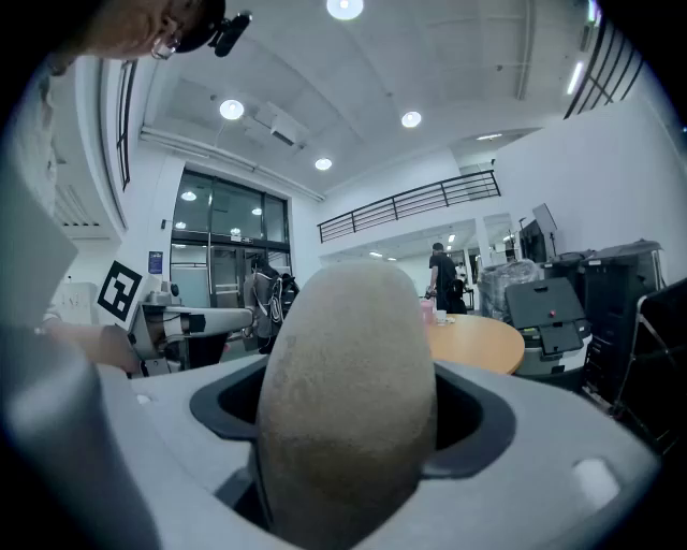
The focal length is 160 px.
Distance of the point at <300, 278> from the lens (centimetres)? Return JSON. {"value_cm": 528}
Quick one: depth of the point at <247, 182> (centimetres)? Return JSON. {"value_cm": 399}
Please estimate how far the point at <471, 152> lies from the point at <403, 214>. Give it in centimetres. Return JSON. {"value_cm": 367}
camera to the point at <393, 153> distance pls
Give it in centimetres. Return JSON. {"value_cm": 462}
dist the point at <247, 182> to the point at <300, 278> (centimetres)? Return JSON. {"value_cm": 344}
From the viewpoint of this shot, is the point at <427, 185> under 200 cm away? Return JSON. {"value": false}
